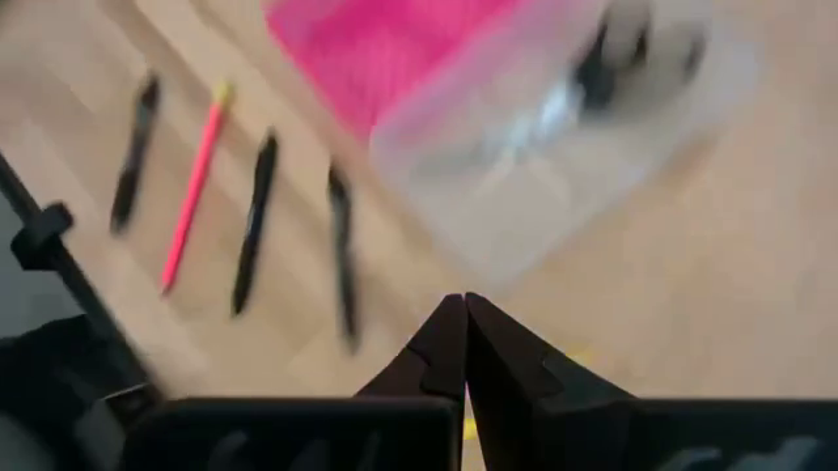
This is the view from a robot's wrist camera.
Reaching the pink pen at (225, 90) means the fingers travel 173 mm left, 48 mm up and 266 mm forward.
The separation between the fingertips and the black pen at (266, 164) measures 263 mm.
